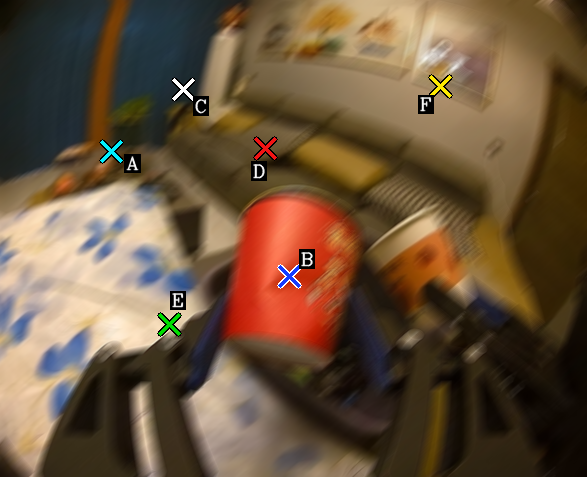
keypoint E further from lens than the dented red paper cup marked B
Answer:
yes
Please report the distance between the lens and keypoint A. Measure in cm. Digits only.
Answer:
114.4
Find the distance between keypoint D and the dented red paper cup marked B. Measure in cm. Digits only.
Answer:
170.4
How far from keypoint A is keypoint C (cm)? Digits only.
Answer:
191.2
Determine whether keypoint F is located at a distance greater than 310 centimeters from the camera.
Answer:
no
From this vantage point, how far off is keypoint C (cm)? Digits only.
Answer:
243.0
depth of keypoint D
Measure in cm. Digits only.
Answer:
164.6
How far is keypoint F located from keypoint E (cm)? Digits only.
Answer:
203.2
